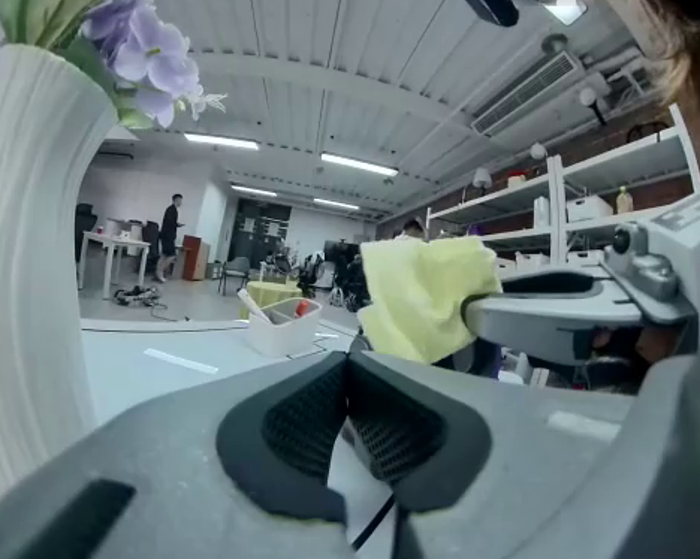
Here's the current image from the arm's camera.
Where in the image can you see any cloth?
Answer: (421, 299)
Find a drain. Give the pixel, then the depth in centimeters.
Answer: not visible
